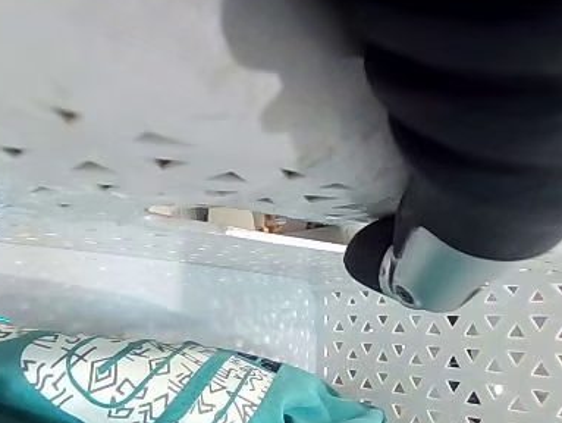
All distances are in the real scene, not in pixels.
Query: Let me check the distance from the spot at <367, 351> to the spot at <413, 266>.
Result: Approximately 6 in.
Query: how far between the spot at <498, 294> and the spot at <344, 350>
Result: Approximately 3 in.
Query: I need to know if the spot at <555, 176> is closer than 4.9 in to the camera.
Result: Yes.
Query: What's the depth to the spot at <367, 351>?
Result: Approximately 9 in.
Query: Depth estimate for the spot at <498, 294>, please.
Result: Approximately 8 in.
Query: Am I right that the spot at <396, 260> is closer to the camera than the spot at <170, 38>, or not?
Result: No.
Query: How far off is the spot at <344, 350> from whoever took this picture?
Result: Approximately 10 in.
